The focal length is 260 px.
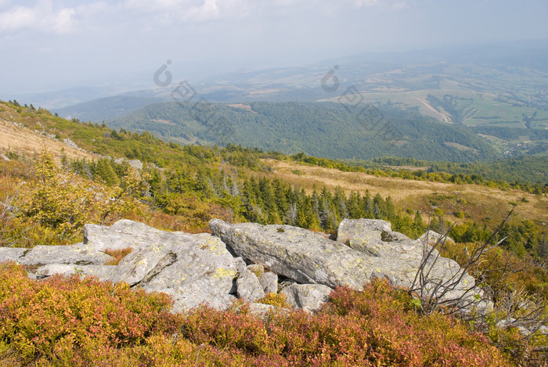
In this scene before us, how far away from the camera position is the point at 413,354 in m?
4.46

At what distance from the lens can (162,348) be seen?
4395mm

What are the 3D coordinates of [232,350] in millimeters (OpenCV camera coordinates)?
(-772, 3089, 4793)

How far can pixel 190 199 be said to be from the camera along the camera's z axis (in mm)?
23656

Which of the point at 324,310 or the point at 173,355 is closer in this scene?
the point at 173,355

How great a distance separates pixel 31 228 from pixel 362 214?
4459cm

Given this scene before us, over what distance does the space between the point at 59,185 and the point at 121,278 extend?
25.0ft

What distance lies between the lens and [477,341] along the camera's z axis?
18.5 feet

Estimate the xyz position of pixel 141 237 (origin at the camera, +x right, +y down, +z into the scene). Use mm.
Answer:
(-5970, 2430, 11695)

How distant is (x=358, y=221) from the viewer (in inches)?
526

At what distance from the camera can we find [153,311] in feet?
18.4

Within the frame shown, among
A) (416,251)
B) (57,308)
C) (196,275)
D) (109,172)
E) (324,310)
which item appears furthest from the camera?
(109,172)

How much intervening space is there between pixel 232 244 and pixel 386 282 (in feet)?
19.8

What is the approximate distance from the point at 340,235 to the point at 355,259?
289 cm

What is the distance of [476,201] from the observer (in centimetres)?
7006

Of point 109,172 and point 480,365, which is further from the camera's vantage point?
point 109,172

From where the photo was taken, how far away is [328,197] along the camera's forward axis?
5284 centimetres

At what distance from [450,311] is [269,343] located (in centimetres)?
530

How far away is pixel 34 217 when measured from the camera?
419 inches

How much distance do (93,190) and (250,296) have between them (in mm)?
11532

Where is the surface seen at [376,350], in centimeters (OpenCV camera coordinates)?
(188, 306, 475)

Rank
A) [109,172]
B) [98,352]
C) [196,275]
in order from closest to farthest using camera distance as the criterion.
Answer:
[98,352]
[196,275]
[109,172]

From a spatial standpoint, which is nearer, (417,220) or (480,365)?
(480,365)
